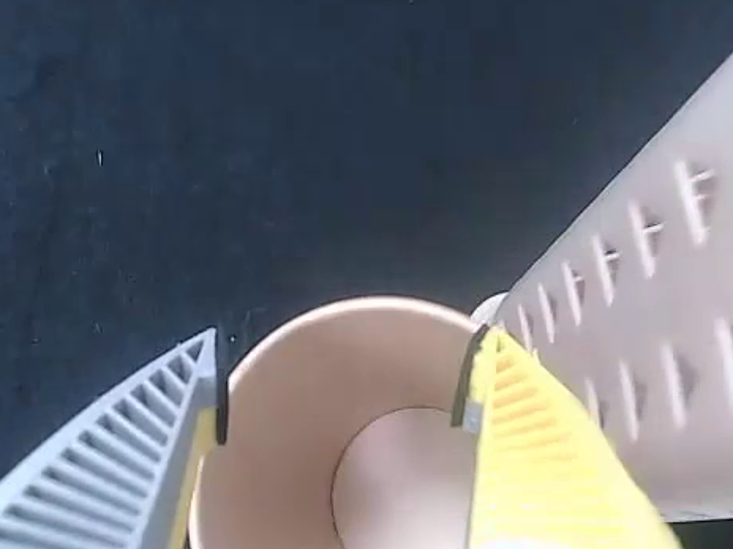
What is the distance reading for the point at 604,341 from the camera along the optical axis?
162 millimetres

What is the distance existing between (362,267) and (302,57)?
0.089 metres

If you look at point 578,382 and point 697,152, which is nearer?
point 697,152

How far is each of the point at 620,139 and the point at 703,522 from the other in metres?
0.133

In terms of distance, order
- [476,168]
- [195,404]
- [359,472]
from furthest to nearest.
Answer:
1. [476,168]
2. [359,472]
3. [195,404]

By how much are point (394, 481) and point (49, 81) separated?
187 millimetres

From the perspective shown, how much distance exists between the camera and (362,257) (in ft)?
0.807

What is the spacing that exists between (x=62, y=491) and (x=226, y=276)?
0.153 metres

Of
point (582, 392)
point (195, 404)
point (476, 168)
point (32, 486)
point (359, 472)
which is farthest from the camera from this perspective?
point (476, 168)

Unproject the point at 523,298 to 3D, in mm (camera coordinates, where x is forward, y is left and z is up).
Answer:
(201, -42, -7)

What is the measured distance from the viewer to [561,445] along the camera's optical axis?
10.3 cm

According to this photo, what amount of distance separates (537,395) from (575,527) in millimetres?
30

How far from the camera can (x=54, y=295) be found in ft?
0.746

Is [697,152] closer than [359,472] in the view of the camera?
Yes

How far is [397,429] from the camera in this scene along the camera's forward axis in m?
0.224

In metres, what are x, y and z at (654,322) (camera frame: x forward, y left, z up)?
(0.145, -0.055, -0.009)

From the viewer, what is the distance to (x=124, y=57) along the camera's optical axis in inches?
10.35

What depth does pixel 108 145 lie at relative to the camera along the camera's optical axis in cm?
24.9

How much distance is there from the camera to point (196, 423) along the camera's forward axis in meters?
0.110

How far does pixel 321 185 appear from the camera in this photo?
25.4cm

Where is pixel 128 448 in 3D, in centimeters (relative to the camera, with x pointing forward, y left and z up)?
(9.7, 3.2, -2.4)
